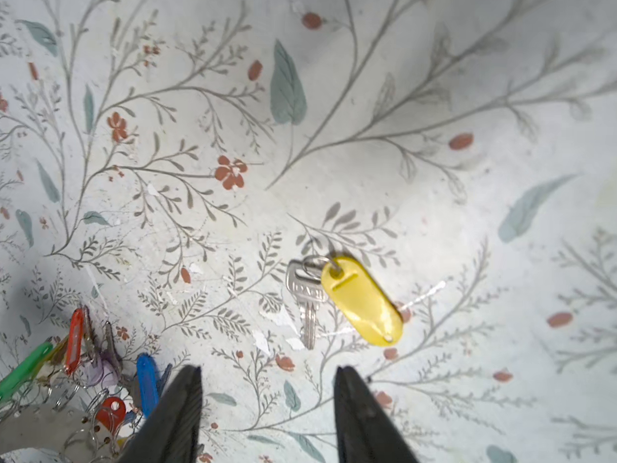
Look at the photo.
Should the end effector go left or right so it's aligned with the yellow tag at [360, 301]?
Right, judging by the image.
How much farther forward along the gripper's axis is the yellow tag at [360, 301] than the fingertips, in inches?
Around 2.4 inches forward.
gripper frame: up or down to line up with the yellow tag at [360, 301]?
Go down.
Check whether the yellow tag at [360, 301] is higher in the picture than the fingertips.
Yes.
